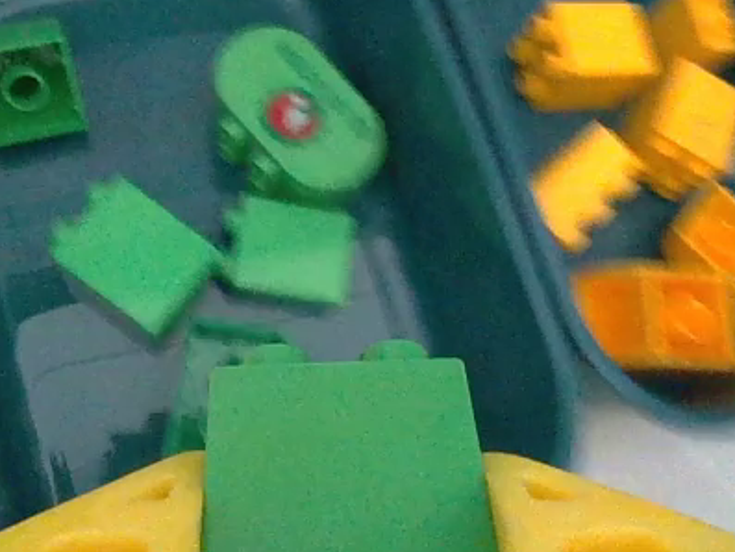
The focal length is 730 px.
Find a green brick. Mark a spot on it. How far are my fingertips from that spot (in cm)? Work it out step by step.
Where the fingertips would meet: pixel (351, 498), depth ≈ 9.3 cm
Green brick: pixel (126, 247), depth ≈ 21.5 cm
Ahead = object depth − fingertip depth = 21.5 − 9.3 = 12.2 cm
Right of the fingertips ≈ -6.5 cm
Down from the fingertips ≈ -2.8 cm
Distance = √(ahead² + right² + down²) = √(12.2² + (-6.5)² + (-2.8)²) = 14.1 cm
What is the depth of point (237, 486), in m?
0.08
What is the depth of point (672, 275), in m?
0.25
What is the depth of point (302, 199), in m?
0.24
